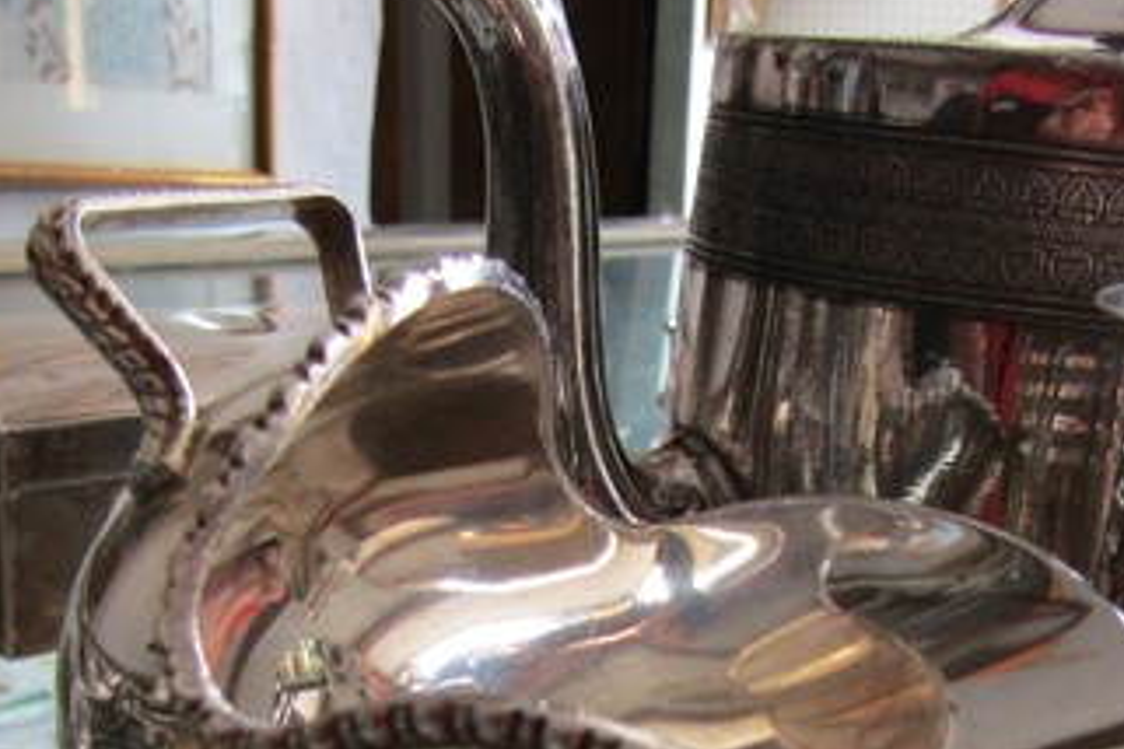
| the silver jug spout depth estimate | 41.6 cm. |
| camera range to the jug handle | 31.9 cm. |
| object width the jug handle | 3.8 cm. |
